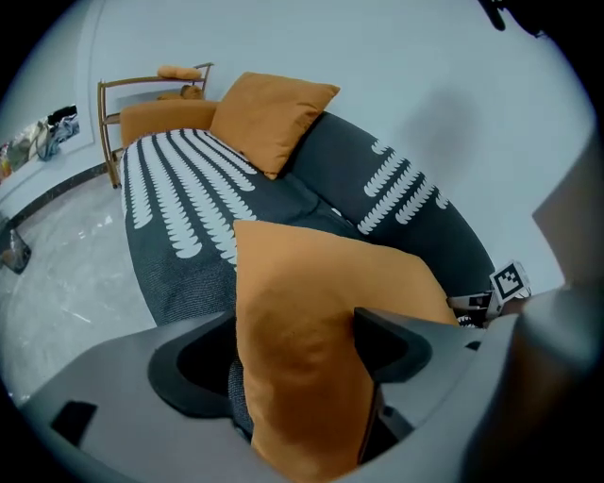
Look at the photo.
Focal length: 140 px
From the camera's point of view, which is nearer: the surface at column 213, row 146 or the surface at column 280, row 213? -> The surface at column 280, row 213.
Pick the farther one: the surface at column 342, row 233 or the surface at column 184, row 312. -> The surface at column 342, row 233.
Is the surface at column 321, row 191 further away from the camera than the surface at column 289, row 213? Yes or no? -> Yes.
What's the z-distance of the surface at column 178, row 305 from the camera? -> 143 millimeters.
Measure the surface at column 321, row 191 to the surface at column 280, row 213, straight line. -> 224 millimeters.
